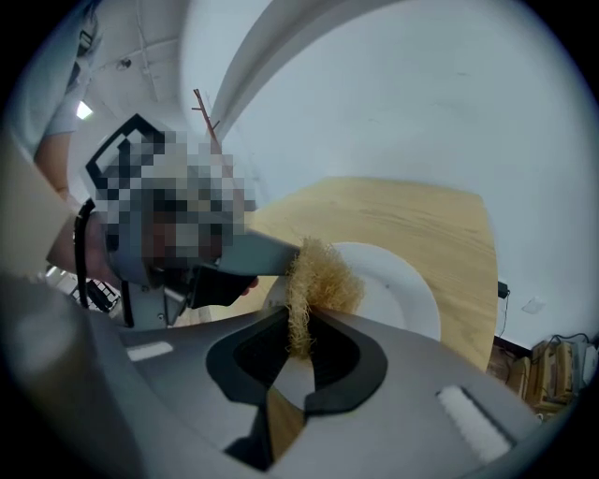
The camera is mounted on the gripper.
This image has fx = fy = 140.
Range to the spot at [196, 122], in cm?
Approx. 128 cm.

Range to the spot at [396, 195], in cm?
Approx. 30 cm.

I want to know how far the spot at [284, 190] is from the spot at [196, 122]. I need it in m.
Approx. 1.76 m.

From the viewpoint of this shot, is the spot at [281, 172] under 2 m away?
Yes.

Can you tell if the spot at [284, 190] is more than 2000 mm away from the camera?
No.

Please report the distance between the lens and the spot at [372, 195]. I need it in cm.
Approx. 34 cm.

